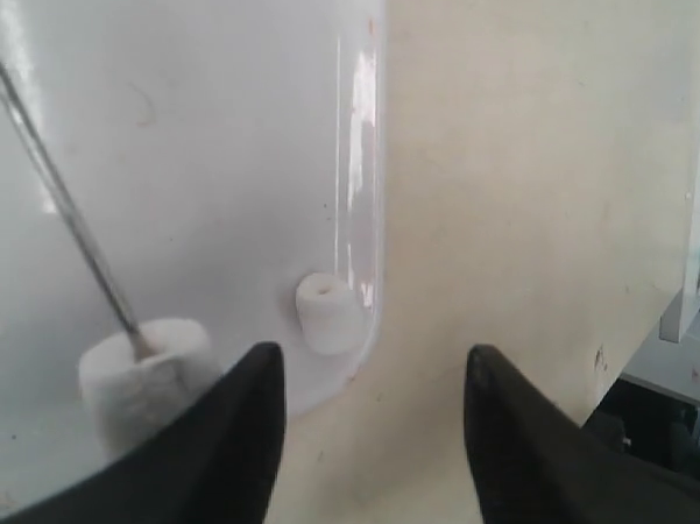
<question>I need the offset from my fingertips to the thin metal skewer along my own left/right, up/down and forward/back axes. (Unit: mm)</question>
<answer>left by 79 mm; up by 35 mm; forward by 34 mm</answer>
